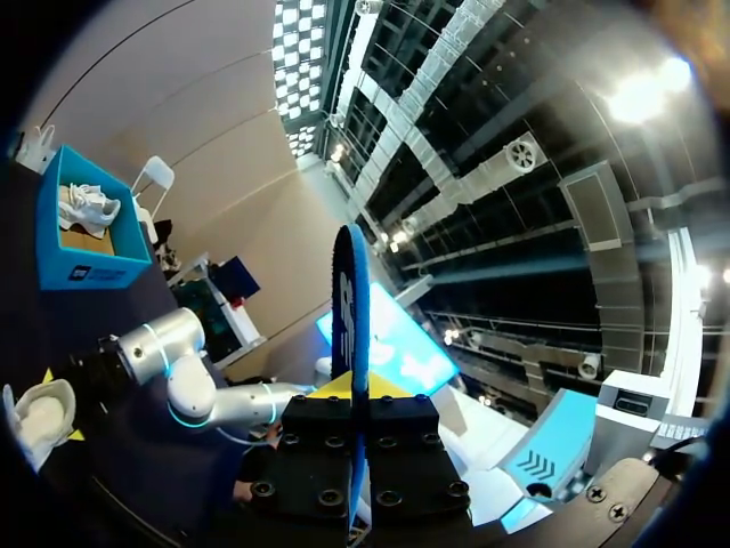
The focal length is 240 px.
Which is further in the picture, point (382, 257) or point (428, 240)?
point (382, 257)

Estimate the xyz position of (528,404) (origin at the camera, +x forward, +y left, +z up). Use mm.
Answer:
(5324, -5046, -3806)

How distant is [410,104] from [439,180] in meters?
1.588

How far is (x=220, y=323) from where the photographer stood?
1.499 meters

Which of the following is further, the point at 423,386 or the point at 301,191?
the point at 301,191

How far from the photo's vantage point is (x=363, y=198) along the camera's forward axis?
21.692 ft

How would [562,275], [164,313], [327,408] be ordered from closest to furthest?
[327,408] → [164,313] → [562,275]

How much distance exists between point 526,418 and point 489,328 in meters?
3.425

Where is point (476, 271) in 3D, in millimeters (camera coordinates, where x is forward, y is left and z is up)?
(5149, -2618, 193)

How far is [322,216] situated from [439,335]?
6.340m

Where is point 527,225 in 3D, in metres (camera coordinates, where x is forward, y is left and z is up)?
(3.555, -2.979, 0.977)

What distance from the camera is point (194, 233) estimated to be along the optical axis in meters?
2.144

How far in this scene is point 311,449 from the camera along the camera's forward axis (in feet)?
0.214

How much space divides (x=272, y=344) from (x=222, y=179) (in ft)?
5.647

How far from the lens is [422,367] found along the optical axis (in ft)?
5.213

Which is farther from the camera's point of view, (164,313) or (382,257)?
(382,257)

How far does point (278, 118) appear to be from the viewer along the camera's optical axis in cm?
193.6

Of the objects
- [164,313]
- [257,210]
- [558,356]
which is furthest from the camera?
[558,356]

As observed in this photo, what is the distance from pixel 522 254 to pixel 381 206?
4120mm

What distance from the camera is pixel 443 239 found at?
575.9 centimetres

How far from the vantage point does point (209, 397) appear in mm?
318

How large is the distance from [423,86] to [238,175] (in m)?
3.217

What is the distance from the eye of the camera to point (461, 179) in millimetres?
3760
